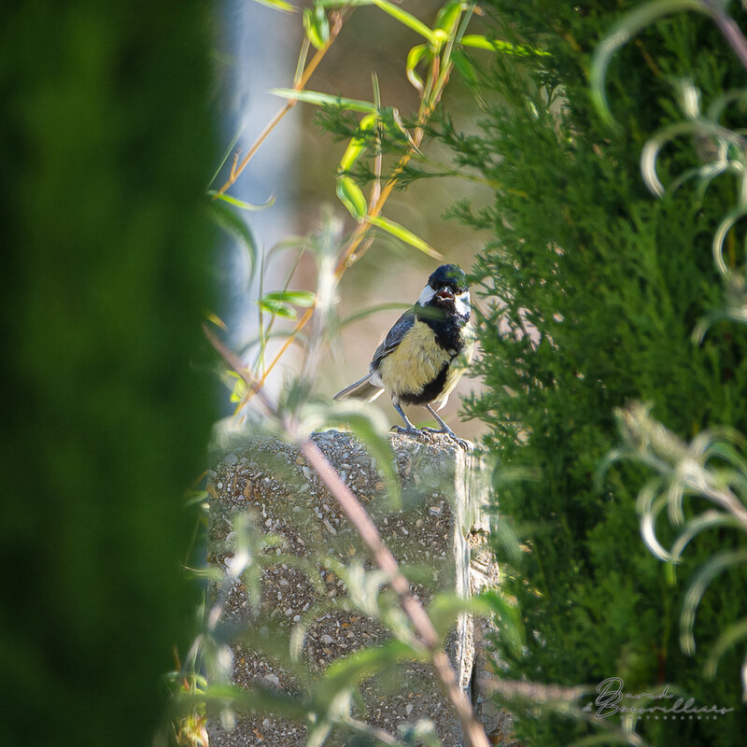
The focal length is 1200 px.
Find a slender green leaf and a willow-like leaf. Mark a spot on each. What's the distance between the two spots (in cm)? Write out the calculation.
Slender green leaf: at (324, 99), depth ≈ 71.8 cm
Willow-like leaf: at (500, 46), depth ≈ 68.6 cm
Offset across the image ≈ 10.4 cm
Depth offset = 71.8 − 68.6 = 3.2 cm
Total distance = √(offset across the image² + depth offset²) = √(10.4² + 3.2²) = 10.9 cm
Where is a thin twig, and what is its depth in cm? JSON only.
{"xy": [288, 103], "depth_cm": 82.7}
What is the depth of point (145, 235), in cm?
47.5
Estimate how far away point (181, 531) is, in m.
0.48
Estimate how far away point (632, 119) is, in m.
0.61
